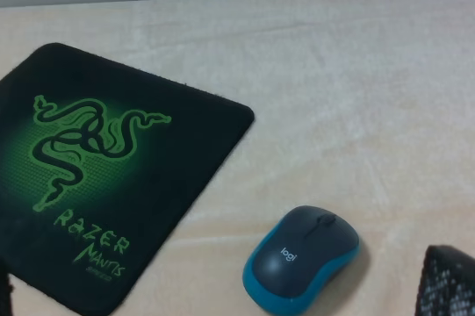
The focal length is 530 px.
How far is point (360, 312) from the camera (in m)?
0.377
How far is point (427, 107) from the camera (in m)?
0.505
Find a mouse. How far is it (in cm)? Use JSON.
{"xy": [303, 261], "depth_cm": 36.7}
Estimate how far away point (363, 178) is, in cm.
45.6
